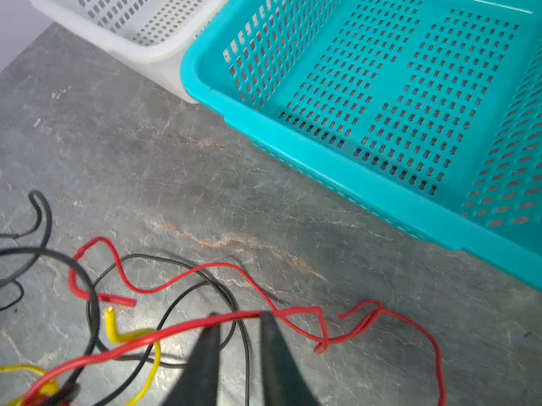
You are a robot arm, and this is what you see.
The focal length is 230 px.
If the teal basket at column 404, row 99 had to be moved to sit on the centre marker, should it go right or left?
[A] right [B] left
B

If one sentence says the teal basket at column 404, row 99 is not left of centre and another says the teal basket at column 404, row 99 is not right of centre, which sentence is wrong, the second or the first?
[A] the second [B] the first
A

